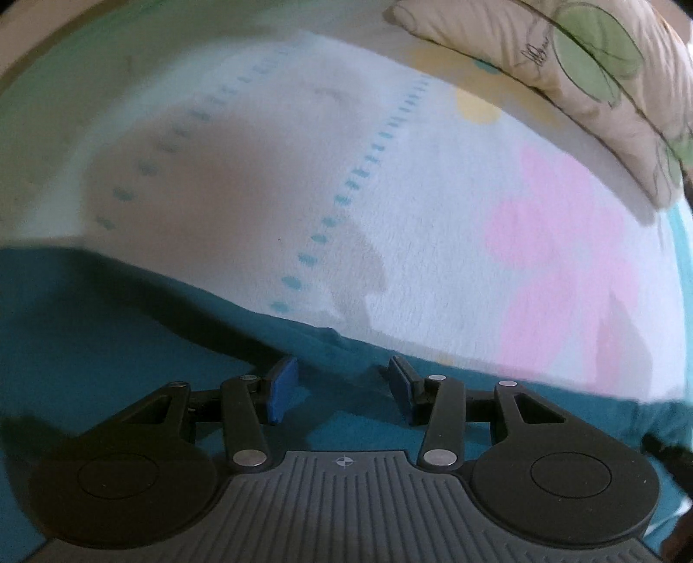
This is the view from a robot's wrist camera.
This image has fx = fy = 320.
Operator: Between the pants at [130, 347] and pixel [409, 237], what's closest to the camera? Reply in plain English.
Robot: The pants at [130, 347] is nearer the lens.
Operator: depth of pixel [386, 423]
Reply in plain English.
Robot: Somewhere near 15.5 cm.
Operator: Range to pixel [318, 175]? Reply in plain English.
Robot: I'd estimate 22.8 cm.
